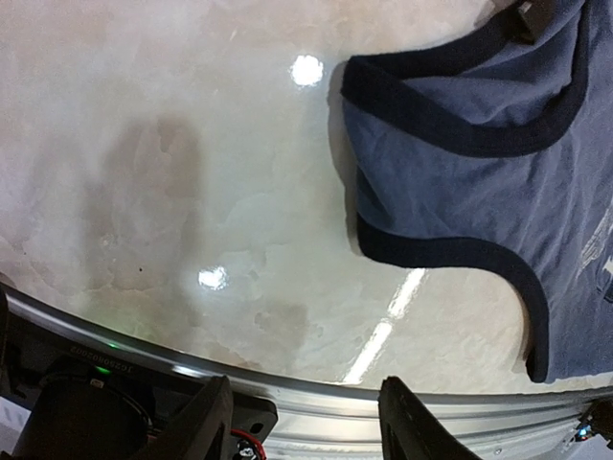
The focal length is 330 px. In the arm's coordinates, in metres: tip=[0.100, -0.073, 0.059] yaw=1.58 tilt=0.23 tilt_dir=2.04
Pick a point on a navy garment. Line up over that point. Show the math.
Navy garment: at (482, 136)
Where the gripper would land: (278, 298)
Offset right in the image ≈ 0.095 m
Offset up in the image ≈ 0.075 m
Image right, in the arm's axes = (cos(yaw), sin(yaw)) = (cos(1.58), sin(1.58)) = (-0.009, 1.000)
Image up, in the arm's axes = (-sin(yaw), cos(yaw)) = (-1.000, -0.009)
Move = offset right × image right + offset up × image up = 0.095 × (-0.009, 1.000) + 0.075 × (-1.000, -0.009) = (-0.076, 0.094) m
New position = tip + move = (0.100, -0.073) + (-0.076, 0.094) = (0.024, 0.021) m
Distance to move = √((-0.076)² + 0.094²) = 0.121 m
Lined up to begin with (within 0.02 m)? 0.121 ≥ 0.02, so no
